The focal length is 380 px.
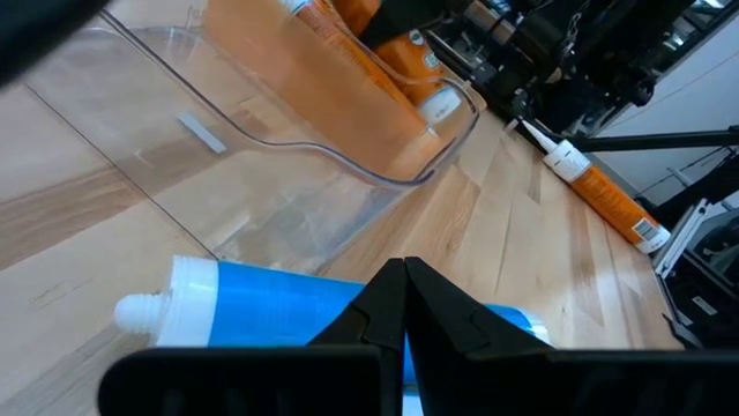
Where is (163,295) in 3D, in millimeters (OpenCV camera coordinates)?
(-84, 34, 148)

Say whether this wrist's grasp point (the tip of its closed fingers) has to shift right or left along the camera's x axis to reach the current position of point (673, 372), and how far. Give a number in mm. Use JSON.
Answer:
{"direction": "right", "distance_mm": 18}

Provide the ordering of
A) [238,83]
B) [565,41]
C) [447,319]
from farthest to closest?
[565,41], [238,83], [447,319]

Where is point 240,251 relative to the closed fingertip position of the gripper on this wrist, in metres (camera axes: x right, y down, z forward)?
(-0.085, 0.004, 0.103)

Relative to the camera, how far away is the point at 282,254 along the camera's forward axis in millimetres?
227

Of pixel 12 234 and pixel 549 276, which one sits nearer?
pixel 12 234

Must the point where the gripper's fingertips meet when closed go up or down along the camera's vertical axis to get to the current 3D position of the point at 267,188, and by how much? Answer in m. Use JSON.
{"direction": "up", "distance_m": 0.034}

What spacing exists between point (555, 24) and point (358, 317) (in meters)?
0.65

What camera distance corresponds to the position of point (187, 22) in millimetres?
330

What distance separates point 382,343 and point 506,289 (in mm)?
311

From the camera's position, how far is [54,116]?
0.20 m

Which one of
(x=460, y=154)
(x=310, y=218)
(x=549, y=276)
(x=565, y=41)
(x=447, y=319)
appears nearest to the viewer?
(x=447, y=319)

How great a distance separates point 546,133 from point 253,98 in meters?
0.56

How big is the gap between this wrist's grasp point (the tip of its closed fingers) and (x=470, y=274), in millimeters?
232

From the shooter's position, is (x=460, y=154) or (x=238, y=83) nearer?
(x=238, y=83)

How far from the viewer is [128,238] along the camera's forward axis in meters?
0.18

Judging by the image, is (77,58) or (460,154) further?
(460,154)

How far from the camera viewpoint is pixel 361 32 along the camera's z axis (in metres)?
0.33

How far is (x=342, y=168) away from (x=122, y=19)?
0.20 metres

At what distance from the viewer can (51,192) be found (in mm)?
176

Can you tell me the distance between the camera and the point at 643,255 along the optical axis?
0.63 m

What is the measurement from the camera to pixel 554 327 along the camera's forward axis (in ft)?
1.13

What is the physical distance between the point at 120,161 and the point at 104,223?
0.144ft

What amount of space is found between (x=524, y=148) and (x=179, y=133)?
1.856 ft

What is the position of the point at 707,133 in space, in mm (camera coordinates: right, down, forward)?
(555, -128, 613)

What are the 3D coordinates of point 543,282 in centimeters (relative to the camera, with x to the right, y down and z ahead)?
(17.7, 7.4, 38.6)

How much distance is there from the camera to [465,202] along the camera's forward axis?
403 millimetres
